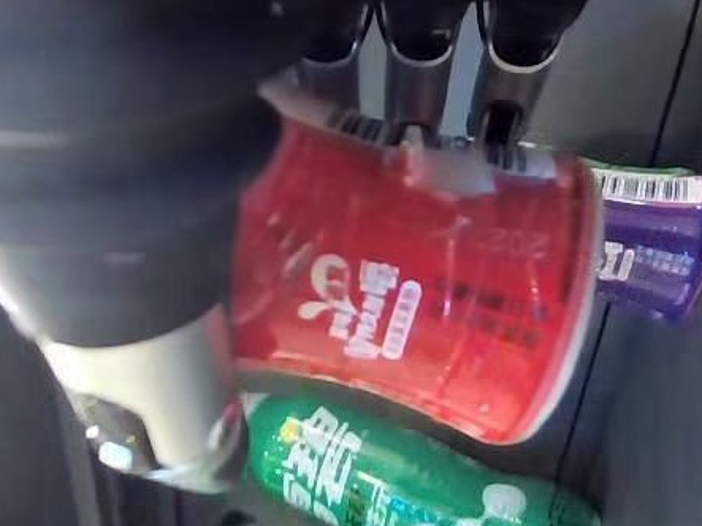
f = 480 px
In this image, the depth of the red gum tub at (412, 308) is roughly 91 mm.
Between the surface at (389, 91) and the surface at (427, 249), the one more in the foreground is the surface at (427, 249).
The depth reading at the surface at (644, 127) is 234 mm.
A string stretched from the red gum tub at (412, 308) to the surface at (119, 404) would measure 52 mm.
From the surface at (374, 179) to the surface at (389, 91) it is 47 mm.
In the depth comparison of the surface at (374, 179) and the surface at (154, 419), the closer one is the surface at (154, 419).
